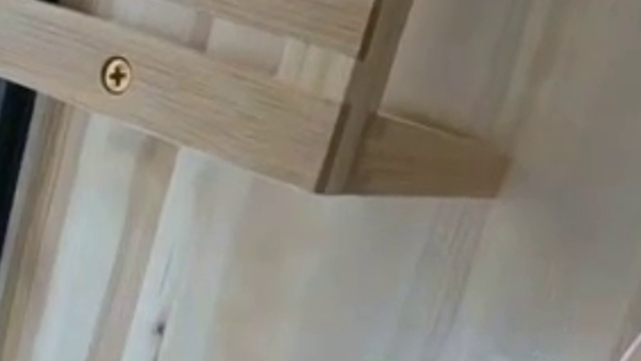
Looking at pixel <621, 305> and pixel <226, 153>, the camera sits closer to pixel <226, 153>.
Of pixel <246, 144> and pixel <546, 246>, the more distant from the viewpoint is pixel <546, 246>.
Comparing how far pixel <337, 225> and pixel <348, 94> are from the camera, the nearer is pixel <348, 94>.
From the viewpoint of this photo, pixel <612, 341> is 27.8 cm away.
Taking depth into account, pixel <337, 225> and pixel <621, 305> are 12.8 cm apart.
The vector from pixel <348, 94> to pixel <246, 144> has a length of 2.5 cm.
